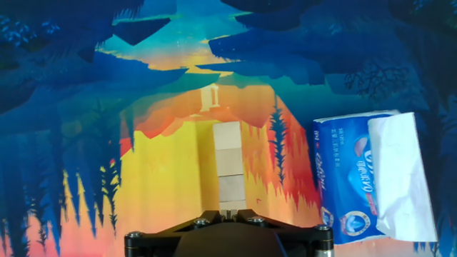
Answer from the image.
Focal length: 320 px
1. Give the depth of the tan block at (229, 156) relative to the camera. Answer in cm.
Looks like 35.8 centimetres.
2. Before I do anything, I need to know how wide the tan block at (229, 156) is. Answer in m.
0.029 metres wide.
